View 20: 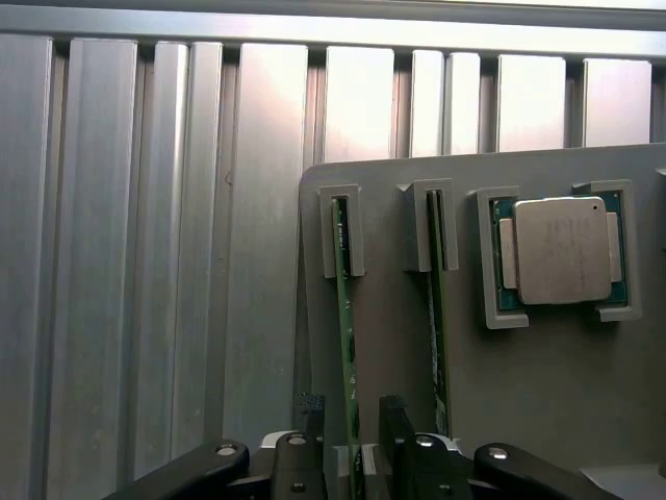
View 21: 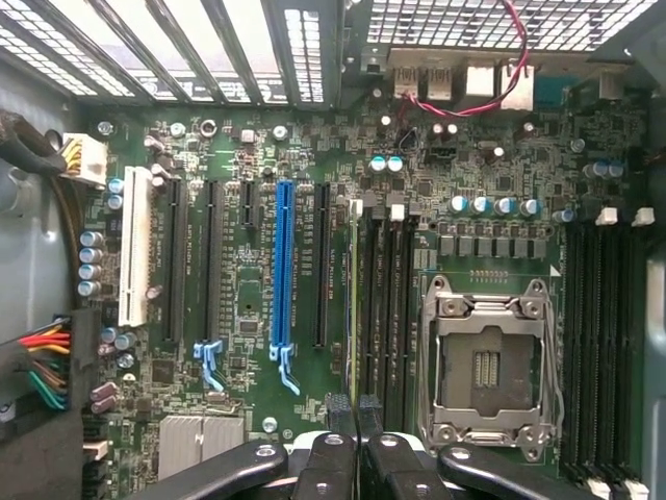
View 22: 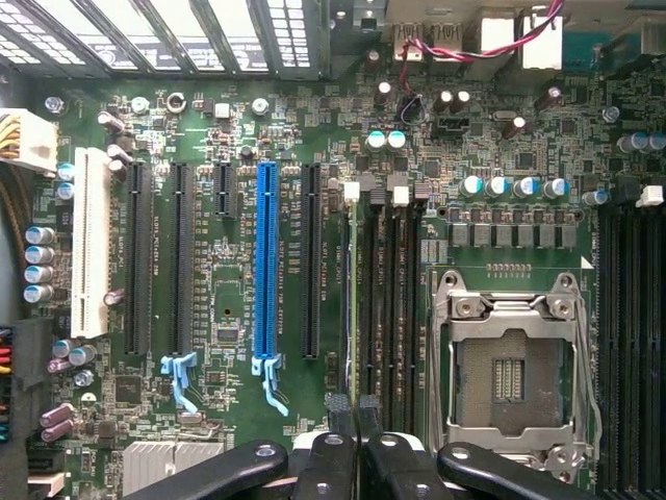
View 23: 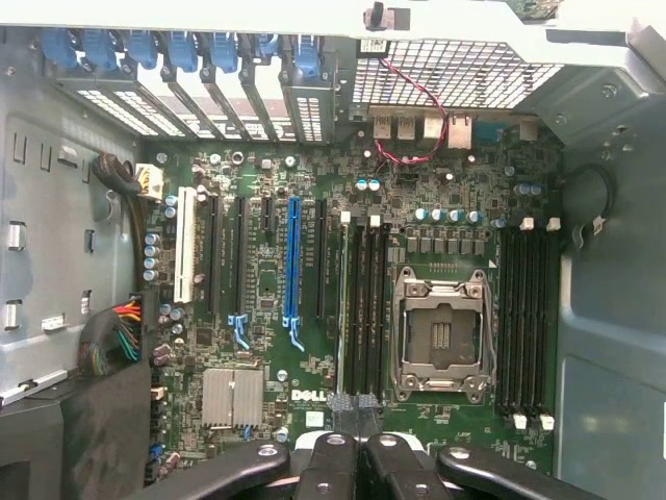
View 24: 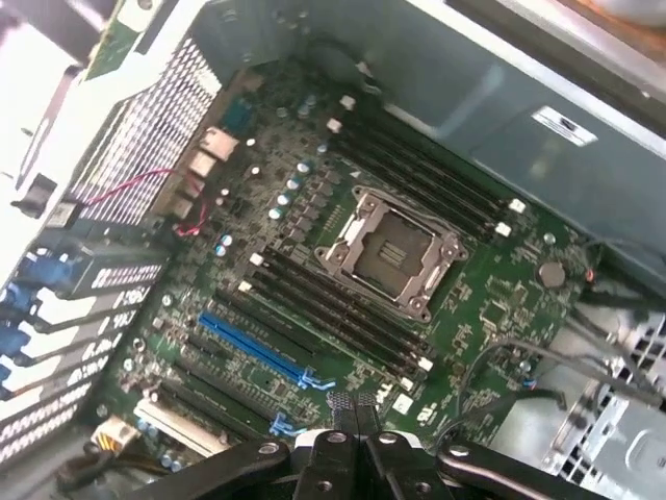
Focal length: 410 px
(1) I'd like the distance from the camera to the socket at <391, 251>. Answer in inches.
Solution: 12.6 in
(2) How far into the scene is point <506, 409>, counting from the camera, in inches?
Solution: 12.6 in
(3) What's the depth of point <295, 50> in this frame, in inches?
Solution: 12.1 in
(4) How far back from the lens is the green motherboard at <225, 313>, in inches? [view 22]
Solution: 7.9 in
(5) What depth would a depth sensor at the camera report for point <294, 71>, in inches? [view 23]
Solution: 8.3 in
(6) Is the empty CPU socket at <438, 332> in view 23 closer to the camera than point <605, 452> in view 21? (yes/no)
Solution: No
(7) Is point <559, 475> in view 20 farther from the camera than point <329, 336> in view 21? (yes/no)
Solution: No
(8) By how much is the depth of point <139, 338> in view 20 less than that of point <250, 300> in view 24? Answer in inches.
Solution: 5.3 in
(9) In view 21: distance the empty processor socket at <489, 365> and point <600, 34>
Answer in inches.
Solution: 6.8 in
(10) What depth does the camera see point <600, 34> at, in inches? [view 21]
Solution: 7.3 in
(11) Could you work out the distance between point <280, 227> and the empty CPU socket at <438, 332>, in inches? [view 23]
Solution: 5.8 in
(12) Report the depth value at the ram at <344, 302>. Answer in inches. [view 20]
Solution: 6.3 in
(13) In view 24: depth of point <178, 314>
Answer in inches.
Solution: 12.7 in
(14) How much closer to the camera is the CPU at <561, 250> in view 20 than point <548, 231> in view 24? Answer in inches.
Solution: 6.2 in
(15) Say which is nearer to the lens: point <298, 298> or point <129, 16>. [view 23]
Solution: Point <129, 16>
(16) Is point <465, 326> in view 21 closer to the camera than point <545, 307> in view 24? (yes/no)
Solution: Yes
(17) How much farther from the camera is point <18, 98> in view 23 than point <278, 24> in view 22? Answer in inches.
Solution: 1.8 in
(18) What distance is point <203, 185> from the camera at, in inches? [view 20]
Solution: 7.5 in
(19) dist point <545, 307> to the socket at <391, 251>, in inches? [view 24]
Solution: 5.1 in
